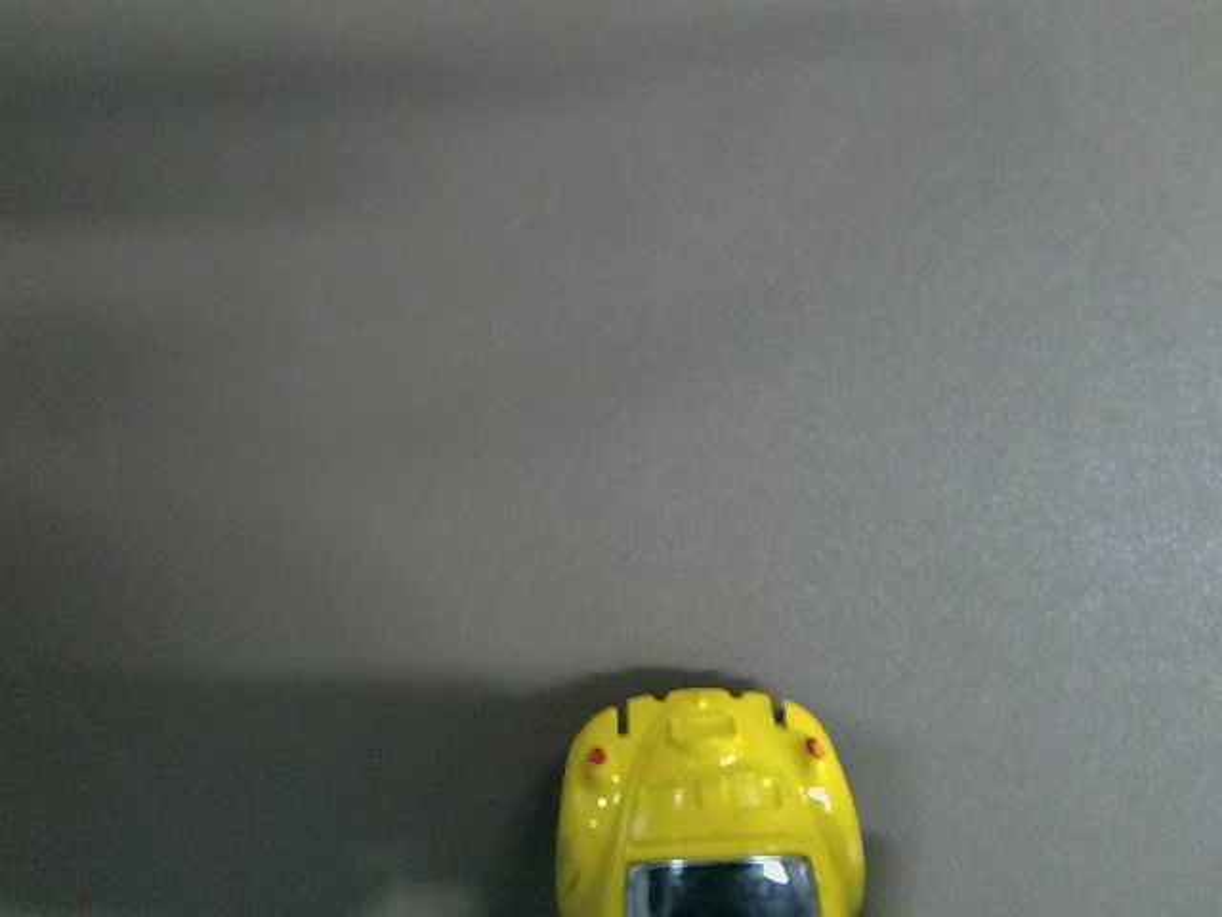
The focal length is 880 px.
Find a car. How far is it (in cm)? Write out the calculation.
Location: (707, 801)
Edge pixels: (560, 802), (852, 802)
Size in pixels = 852 − 560 = 292 px
True size ≈ 4.6 cm
Depth = focal length × true size / size in pixels = 880 × 4.6 / 292 = 13.9 cm
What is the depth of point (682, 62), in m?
0.145
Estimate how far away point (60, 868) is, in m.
0.154
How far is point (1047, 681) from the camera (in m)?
0.154
